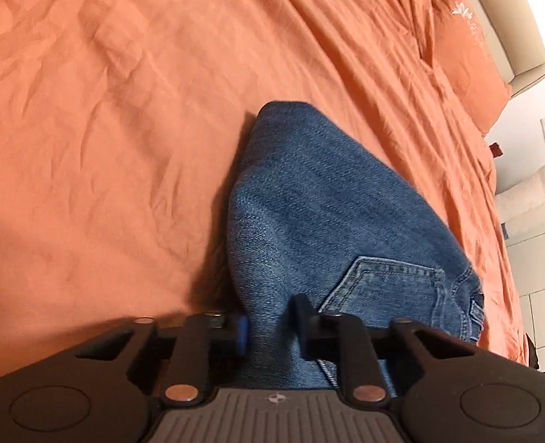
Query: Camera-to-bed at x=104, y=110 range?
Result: Approximately 0.124 m.
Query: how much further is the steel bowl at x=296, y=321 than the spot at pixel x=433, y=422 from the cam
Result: There isn't a steel bowl in this view.
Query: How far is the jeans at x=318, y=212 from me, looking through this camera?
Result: Maybe 0.165 m.
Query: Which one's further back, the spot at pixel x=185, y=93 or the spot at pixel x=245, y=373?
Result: The spot at pixel x=185, y=93 is farther.
